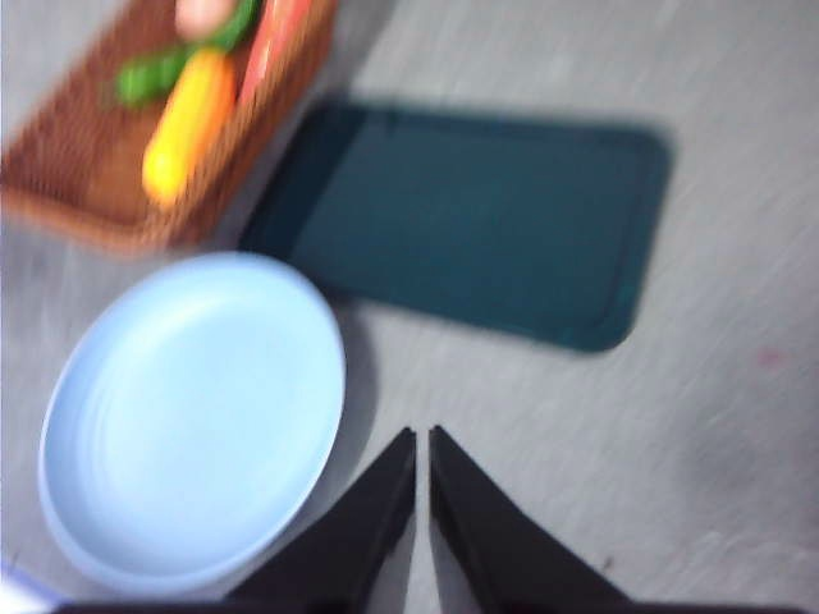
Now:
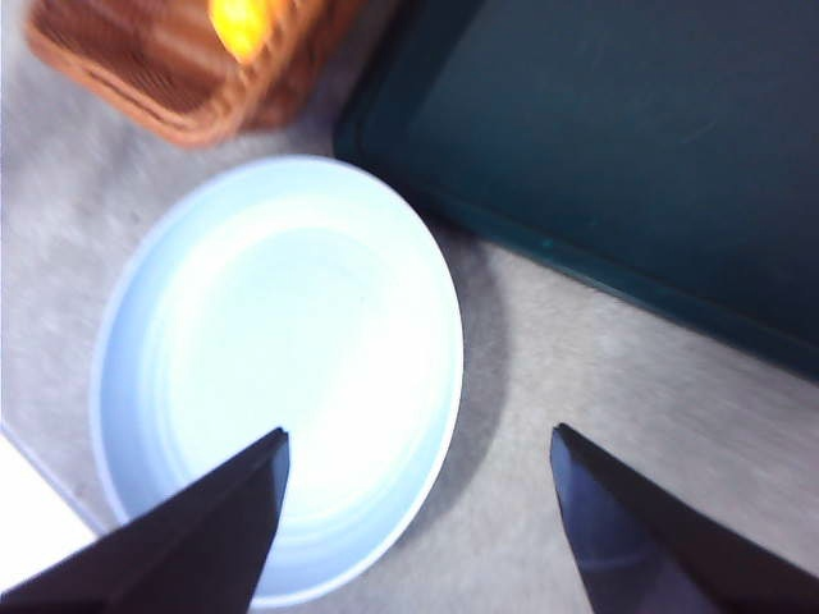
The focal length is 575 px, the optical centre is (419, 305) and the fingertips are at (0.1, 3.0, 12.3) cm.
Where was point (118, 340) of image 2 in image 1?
[61, 417]
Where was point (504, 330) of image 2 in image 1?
[373, 355]
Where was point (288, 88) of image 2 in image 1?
[202, 217]
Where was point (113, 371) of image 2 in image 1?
[58, 442]
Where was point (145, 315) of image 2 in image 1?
[87, 389]
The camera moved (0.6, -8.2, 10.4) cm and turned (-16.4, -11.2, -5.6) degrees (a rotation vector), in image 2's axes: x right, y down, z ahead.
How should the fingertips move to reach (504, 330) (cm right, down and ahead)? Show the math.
Match in image 1: (373, 355)
Lens distortion: small
Without the rotation = (373, 355) rotated by (16.4, 11.2, 5.6) degrees = (490, 189)
Disparity in y = 189 − 330 = -141 px
Pixels from centre = 189 − 305 = -116 px
Depth = (focal length × move down − pixels from centre × move ahead) ÷ disparity = (575 × (-8.2) − (-116) × 10.4) ÷ (-141) = (-4715 − (-1206.4)) ÷ (-141) = -3508.6 ÷ (-141) = 24.9 cm
Right of the camera = (x − centre x) × depth ÷ focal length = (504 − 419) × 24.9 ÷ 575 = 3.7 cm
Down from the camera = (y − centre y) × depth ÷ focal length = (330 − 305) × 24.9 ÷ 575 = 1.1 cm
Offset = (right, down, depth) − fingertips = (3.7, 1.1, 24.9) − (0.1, 3.0, 12.3) = (3.6, -1.9, 12.6) cm
If I closed now, would that point be between the fingertips? no
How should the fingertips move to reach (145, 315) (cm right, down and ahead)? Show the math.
Match in image 1: (87, 389)
Lens distortion: small
Without the rotation = (87, 389) rotated by (16.4, 11.2, 5.6) degrees = (224, 198)
Disparity in y = 198 − 315 = -117 px
Pixels from centre = 198 − 305 = -107 px
Depth = (focal length × move down − pixels from centre × move ahead) ÷ disparity = (575 × (-8.2) − (-107) × 10.4) ÷ (-117) = (-4715 − (-1112.8)) ÷ (-117) = -3602.2 ÷ (-117) = 30.8 cm
Right of the camera = (x − centre x) × depth ÷ focal length = (145 − 419) × 30.8 ÷ 575 = -14.7 cm
Down from the camera = (y − centre y) × depth ÷ focal length = (315 − 305) × 30.8 ÷ 575 = 0.5 cm
Offset = (right, down, depth) − fingertips = (-14.7, 0.5, 30.8) − (0.1, 3.0, 12.3) = (-14.8, -2.5, 18.5) cm
If I closed now, would that point be between the fingertips? no
